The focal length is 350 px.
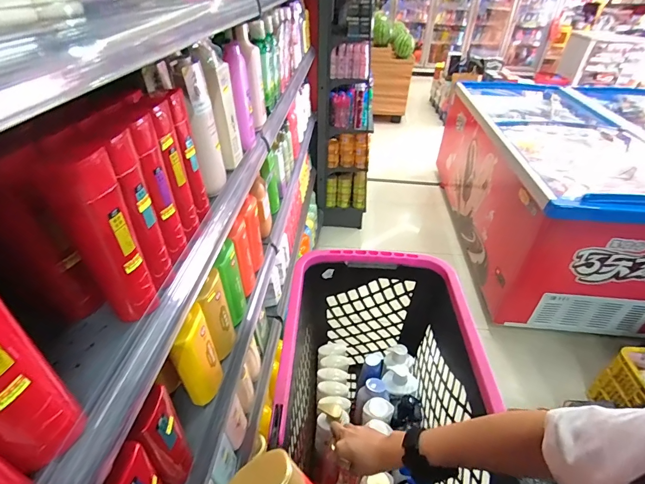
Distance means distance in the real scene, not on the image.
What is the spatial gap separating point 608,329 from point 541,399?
45.8 cm

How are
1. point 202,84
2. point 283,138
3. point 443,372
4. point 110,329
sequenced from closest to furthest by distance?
point 110,329
point 202,84
point 443,372
point 283,138

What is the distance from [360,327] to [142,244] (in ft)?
2.387

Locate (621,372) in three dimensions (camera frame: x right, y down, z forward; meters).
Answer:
(1.138, 0.498, 1.331)

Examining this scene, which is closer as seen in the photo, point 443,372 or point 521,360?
point 443,372

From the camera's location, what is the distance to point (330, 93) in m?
1.932

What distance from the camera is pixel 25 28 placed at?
299mm

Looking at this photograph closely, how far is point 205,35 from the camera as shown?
1.844 feet

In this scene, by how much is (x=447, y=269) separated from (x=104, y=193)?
69.8 cm

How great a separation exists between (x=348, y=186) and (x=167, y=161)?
6.224 ft

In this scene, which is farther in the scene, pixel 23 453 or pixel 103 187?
pixel 103 187

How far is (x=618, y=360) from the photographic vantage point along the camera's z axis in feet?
4.413

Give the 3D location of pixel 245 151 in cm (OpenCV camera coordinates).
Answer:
(-16.9, -19.7, 76.4)

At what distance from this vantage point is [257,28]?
85.3 centimetres

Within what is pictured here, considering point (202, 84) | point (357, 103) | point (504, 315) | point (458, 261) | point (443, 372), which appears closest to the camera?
point (202, 84)

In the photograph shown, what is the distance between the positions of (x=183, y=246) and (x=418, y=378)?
0.702 m

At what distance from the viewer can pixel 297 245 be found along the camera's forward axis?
5.308ft

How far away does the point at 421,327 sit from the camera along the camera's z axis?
0.976 metres

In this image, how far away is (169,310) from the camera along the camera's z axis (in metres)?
0.483

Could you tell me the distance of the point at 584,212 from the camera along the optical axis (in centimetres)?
129.8

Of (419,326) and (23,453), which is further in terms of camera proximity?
(419,326)

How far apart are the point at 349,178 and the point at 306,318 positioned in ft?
4.764

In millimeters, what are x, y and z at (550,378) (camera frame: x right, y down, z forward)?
(1133, 679, 1740)
